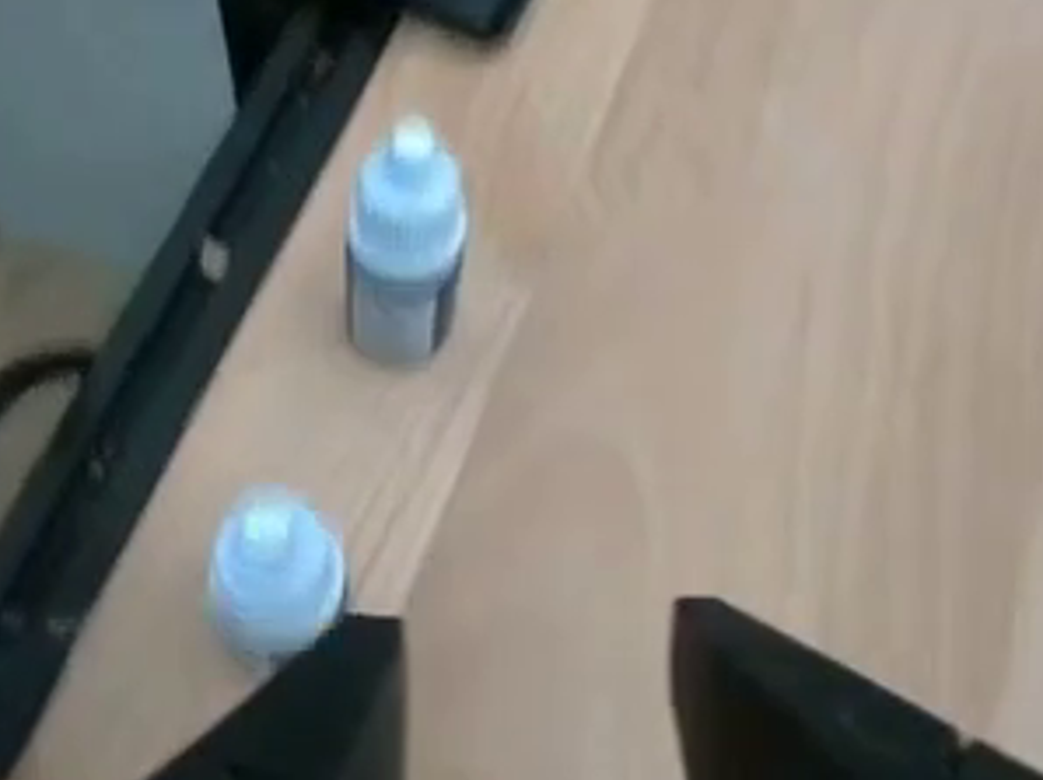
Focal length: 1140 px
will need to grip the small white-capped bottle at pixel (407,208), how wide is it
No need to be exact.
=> 17 mm
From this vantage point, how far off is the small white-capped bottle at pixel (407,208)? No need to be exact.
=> 161 mm
